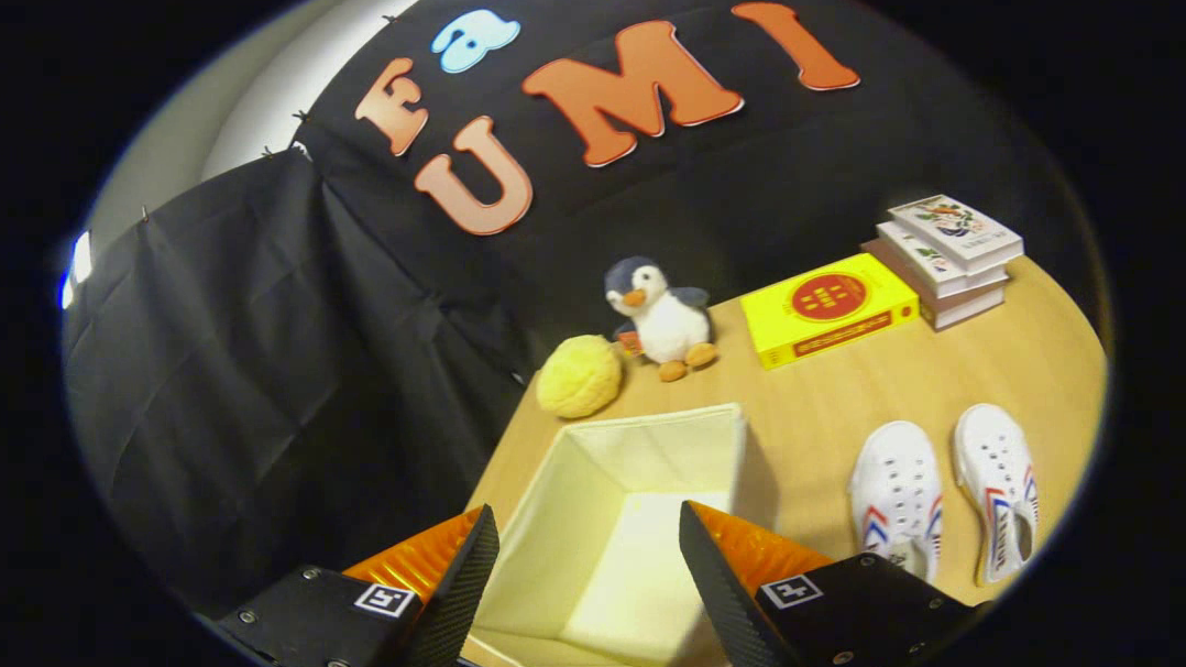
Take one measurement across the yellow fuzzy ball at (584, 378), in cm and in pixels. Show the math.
Real size ≈ 15.3 cm
Opposite edges: (536, 378), (624, 378)
Apparent size = 624 - 536 = 88 px
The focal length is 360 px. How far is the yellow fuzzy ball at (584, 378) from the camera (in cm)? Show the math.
Depth = focal length · real size / apparent size = 360 · 15.3 / 88 = 62.6 cm
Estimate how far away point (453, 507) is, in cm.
101.7
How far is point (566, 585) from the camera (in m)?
0.31
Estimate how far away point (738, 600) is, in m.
0.07
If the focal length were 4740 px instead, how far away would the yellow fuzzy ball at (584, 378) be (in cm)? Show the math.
Depth = focal length · real size / apparent size = 4740 · 15.3 / 88 = 824.1 cm
